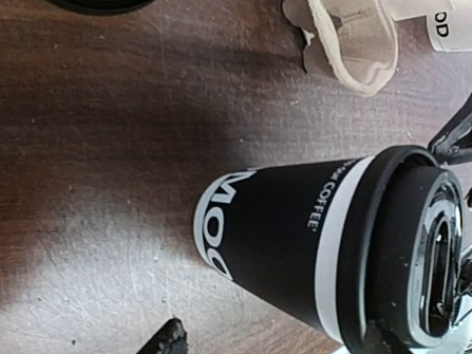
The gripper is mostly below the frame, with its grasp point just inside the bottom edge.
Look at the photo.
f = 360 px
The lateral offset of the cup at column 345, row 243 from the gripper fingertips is 22 mm right.
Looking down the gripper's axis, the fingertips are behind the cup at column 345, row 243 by 24 mm.
